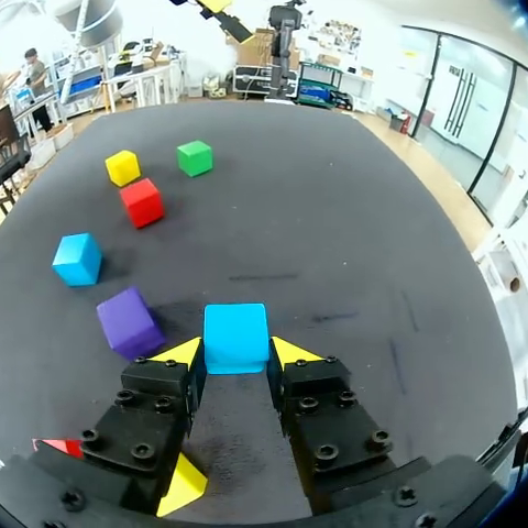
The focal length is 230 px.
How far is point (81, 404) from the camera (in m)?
0.102
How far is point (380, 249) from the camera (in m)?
0.200
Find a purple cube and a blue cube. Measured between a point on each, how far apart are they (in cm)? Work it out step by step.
Purple cube: at (130, 321), depth ≈ 11.5 cm
Blue cube: at (235, 338), depth ≈ 10.3 cm
Gap in the image plane ≈ 6.0 cm
Depth gap = 11.5 - 10.3 = 1.2 cm
Straight-line distance = √(gap in the image plane² + depth gap²) = √(6.0² + 1.2²) = 6.1 cm
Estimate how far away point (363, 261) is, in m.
0.189
